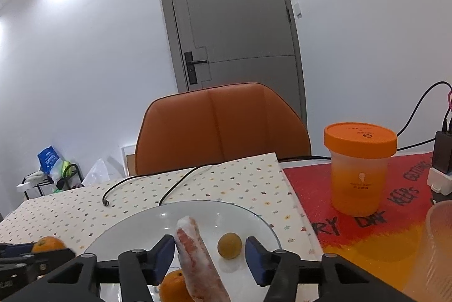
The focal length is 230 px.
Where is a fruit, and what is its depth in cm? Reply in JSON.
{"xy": [229, 243], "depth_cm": 22.9}
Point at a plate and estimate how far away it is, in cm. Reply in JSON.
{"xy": [140, 231], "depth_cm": 27.3}
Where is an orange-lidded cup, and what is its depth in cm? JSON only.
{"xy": [362, 149], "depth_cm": 21.5}
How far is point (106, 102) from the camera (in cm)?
156.7
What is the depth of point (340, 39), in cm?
80.8
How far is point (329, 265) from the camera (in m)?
0.08
